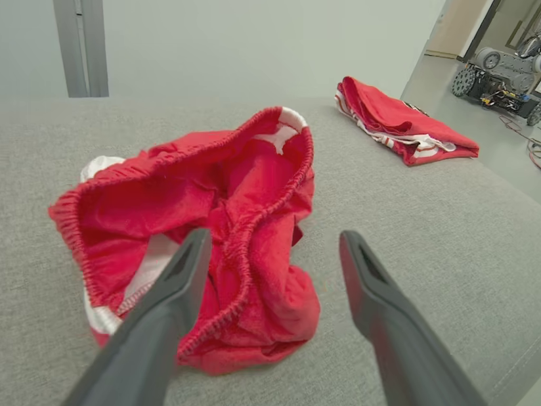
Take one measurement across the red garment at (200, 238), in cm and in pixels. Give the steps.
Actual size ≈ 13.5 cm
Opposite edges: (170, 142), (242, 367)
Size in the image = √((242 - 170)² + (367 - 142)²) = 236 px
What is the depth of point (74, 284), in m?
0.193
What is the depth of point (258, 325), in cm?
16.9
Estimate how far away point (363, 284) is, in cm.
8.7
